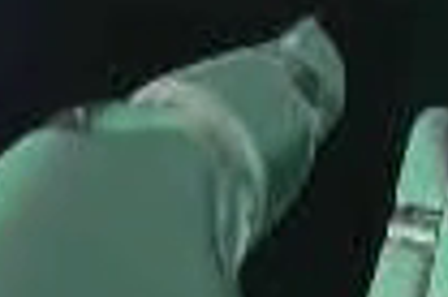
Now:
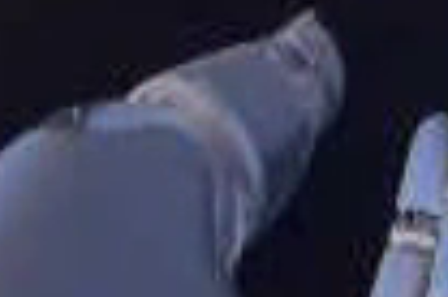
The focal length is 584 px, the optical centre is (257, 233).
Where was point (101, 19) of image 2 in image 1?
out of view
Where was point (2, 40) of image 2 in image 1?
out of view
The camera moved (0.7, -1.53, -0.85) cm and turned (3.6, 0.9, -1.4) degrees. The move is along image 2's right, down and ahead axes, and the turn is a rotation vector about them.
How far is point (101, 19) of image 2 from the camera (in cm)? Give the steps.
Match in image 1: out of view, so can't triangulate
Estimated depth ≈ 86.8 cm
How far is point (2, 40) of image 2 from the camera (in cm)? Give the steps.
Match in image 1: out of view, so can't triangulate
Estimated depth ≈ 96.3 cm
